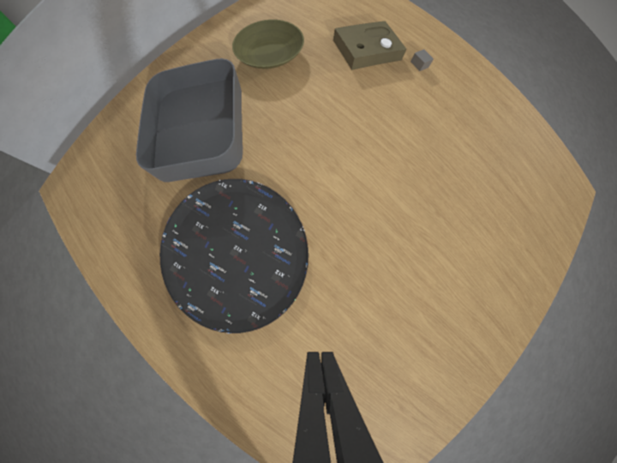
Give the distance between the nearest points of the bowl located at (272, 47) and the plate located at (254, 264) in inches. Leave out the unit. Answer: 9.0
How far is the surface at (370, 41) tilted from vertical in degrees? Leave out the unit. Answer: 89
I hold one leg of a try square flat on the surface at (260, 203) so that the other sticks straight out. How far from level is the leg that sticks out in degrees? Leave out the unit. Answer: 89
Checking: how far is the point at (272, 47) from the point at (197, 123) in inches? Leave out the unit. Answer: 9.3
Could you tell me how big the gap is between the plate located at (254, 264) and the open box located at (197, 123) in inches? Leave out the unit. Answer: 0.7
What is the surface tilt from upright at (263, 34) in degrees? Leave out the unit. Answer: 47
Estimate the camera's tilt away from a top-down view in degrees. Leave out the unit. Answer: 8
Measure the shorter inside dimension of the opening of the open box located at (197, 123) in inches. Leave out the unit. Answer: 7.0
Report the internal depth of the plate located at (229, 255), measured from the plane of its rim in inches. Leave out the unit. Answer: 0.6
